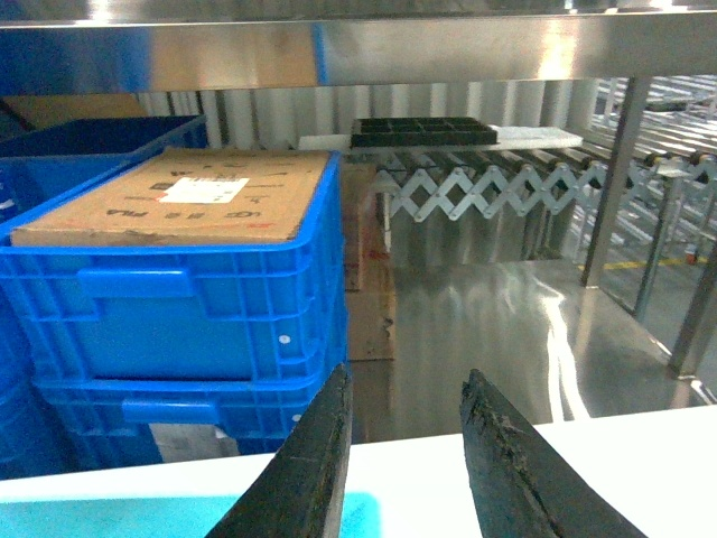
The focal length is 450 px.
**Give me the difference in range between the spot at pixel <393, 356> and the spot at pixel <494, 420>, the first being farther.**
It's 939 mm deeper.

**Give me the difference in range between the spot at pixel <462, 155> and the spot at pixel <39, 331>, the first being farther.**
It's 1019 mm deeper.

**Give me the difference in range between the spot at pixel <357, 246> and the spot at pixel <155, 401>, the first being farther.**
It's 409 mm deeper.

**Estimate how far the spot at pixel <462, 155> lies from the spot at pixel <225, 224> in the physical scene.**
Best guess: 1146 mm.

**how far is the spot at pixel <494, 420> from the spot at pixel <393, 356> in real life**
Approximately 952 mm.

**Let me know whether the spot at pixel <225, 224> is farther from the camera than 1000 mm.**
no

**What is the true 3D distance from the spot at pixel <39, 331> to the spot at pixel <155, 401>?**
~133 mm

